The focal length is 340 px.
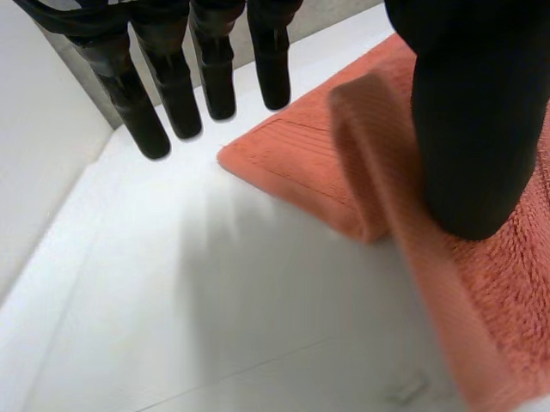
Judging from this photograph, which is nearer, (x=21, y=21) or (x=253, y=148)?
(x=253, y=148)

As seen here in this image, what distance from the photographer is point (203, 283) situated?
0.638ft

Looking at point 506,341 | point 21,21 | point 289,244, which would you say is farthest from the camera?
point 21,21

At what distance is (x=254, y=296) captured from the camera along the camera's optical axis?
0.568 ft

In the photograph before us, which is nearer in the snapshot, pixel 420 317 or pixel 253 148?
pixel 420 317

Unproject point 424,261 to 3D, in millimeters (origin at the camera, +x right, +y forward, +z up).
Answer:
(49, 110, -17)

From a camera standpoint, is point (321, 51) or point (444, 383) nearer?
point (444, 383)

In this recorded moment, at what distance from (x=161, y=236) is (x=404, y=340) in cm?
18.2

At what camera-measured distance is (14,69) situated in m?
0.41

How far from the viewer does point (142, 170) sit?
36.4 centimetres

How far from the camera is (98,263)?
252mm

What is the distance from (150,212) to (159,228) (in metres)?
0.03

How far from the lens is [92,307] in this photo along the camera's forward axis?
21.4cm

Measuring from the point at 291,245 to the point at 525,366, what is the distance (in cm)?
11.4

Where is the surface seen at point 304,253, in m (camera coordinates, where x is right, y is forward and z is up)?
(0.016, 0.183, -0.024)

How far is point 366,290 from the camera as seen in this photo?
0.15m

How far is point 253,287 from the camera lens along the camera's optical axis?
0.18m

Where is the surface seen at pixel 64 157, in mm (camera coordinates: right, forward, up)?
(-263, 416, 64)

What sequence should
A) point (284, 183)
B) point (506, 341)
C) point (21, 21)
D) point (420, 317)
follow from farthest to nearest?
point (21, 21)
point (284, 183)
point (420, 317)
point (506, 341)

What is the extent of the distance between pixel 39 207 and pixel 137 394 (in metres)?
0.27

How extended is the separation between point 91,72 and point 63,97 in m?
0.09

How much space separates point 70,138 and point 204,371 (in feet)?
1.37

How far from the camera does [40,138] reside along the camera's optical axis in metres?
0.39
